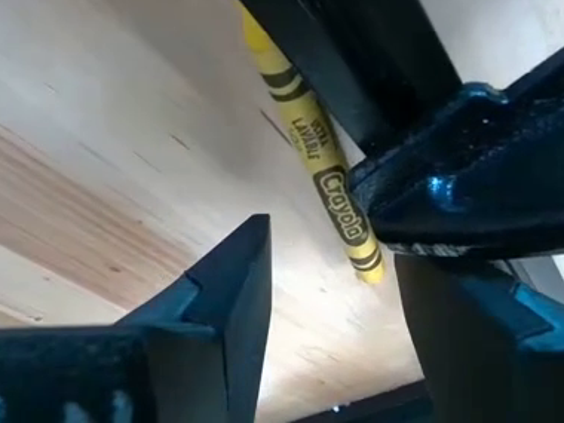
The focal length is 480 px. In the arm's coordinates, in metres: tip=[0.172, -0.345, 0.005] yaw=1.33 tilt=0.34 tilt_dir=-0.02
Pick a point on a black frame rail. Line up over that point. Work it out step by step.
Black frame rail: pixel (307, 9)
Spot straight below the gripper: (342, 213)
Error right in the picture ≈ -0.010 m
Error up in the picture ≈ 0.056 m
Picture right, in the arm's axes = (cos(yaw), sin(yaw)) = (cos(1.33), sin(1.33)) = (0.238, 0.971)
Picture up, in the arm's axes = (-sin(yaw), cos(yaw)) = (-0.971, 0.238)
Move = error right × picture right + error up × picture up = -0.010 × (0.238, 0.971) + 0.056 × (-0.971, 0.238) = (-0.057, 0.004) m
New position = tip + move = (0.172, -0.345) + (-0.057, 0.004) = (0.115, -0.341) m
Length of the move = √((-0.057)² + 0.004²) = 0.057 m
Lined up before the move (within 0.02 m)? 0.057 ≥ 0.02, so no
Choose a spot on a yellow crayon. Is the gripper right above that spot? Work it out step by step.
Yellow crayon: pixel (305, 143)
Spot straight below the gripper: (342, 213)
Error right in the picture ≈ -0.009 m
Error up in the picture ≈ 0.021 m
Picture right, in the arm's axes = (cos(yaw), sin(yaw)) = (cos(1.33), sin(1.33)) = (0.238, 0.971)
Picture up, in the arm's axes = (-sin(yaw), cos(yaw)) = (-0.971, 0.238)
Move = error right × picture right + error up × picture up = -0.009 × (0.238, 0.971) + 0.021 × (-0.971, 0.238) = (-0.023, -0.004) m
New position = tip + move = (0.172, -0.345) + (-0.023, -0.004) = (0.149, -0.349) m
Length of the move = √((-0.023)² + (-0.004)²) = 0.023 m
Lined up (within 0.02 m)? 0.023 ≥ 0.02, so no
